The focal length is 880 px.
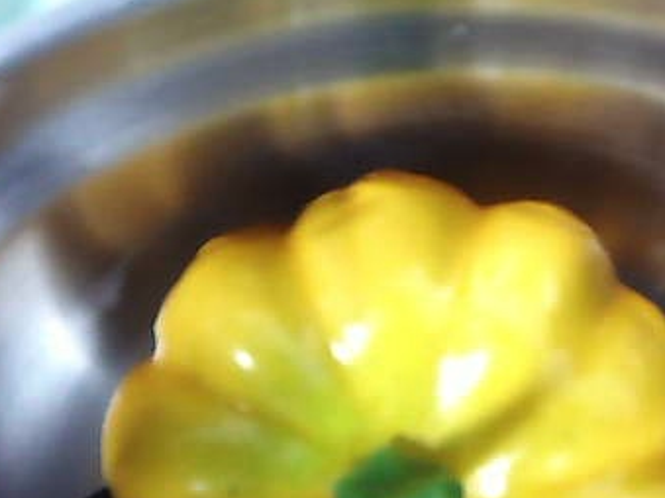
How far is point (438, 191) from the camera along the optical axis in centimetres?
10.6

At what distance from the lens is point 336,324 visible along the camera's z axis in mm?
100

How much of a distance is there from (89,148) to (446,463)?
0.059 meters

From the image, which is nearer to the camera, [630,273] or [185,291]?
[185,291]

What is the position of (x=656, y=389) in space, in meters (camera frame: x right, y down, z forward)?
(0.036, 0.016, 0.096)

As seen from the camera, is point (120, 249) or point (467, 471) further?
point (120, 249)

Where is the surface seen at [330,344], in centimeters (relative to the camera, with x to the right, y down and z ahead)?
(0.0, 1.1, 10.0)

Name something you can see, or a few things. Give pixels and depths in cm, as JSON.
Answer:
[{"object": "yellow pumpkin", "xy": [407, 479], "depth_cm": 9.5}]

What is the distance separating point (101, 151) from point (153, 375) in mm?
30

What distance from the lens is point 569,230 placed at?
0.102m

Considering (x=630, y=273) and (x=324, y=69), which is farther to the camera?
(x=630, y=273)

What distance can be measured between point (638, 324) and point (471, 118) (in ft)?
0.123

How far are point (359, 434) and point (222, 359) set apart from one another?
18 mm

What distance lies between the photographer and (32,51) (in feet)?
0.319

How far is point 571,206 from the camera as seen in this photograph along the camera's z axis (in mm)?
128

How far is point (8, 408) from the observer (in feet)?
0.409

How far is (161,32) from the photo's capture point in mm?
101

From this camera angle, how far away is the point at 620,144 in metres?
0.122
